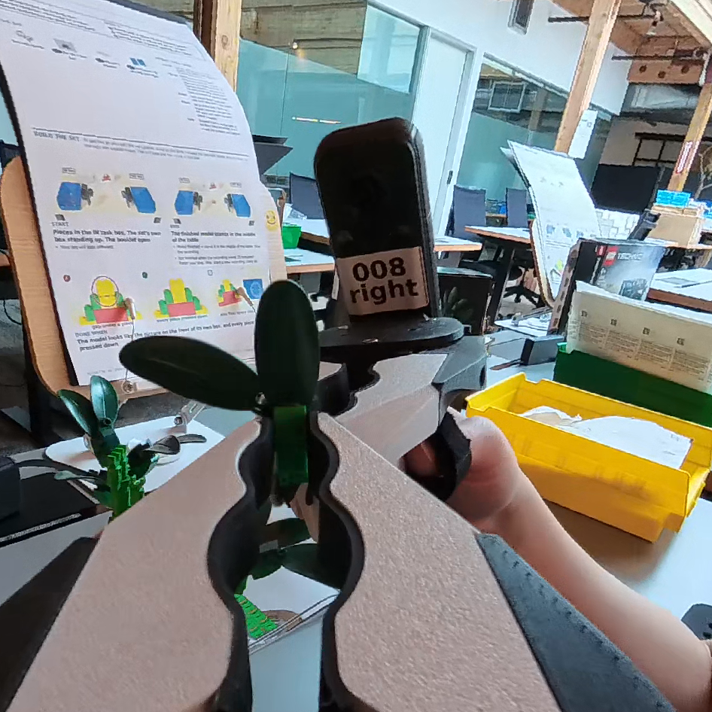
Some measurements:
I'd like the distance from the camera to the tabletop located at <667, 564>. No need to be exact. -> In camera coordinates, the tabletop located at <667, 564> has a depth of 707 millimeters.
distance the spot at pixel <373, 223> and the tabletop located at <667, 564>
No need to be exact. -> A string stretched from the spot at pixel <373, 223> to the tabletop located at <667, 564> would measure 631 millimeters.
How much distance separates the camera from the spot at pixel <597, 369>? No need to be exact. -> The spot at pixel <597, 369> appears at a camera distance of 1124 millimeters.
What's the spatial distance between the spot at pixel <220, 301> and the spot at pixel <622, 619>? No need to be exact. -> As the crow flies, the spot at pixel <220, 301> to the spot at pixel <622, 619> is 538 millimeters.
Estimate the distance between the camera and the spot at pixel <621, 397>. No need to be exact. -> The spot at pixel <621, 397> lies at roughly 1097 millimeters from the camera.
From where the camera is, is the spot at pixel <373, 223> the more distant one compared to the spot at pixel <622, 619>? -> no
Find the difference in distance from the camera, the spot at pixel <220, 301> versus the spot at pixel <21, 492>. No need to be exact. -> Along the viewing axis, the spot at pixel <220, 301> lies beyond the spot at pixel <21, 492> by 140 millimeters.
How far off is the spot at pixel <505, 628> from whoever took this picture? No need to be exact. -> The estimated depth of the spot at pixel <505, 628> from the camera is 76 millimeters.
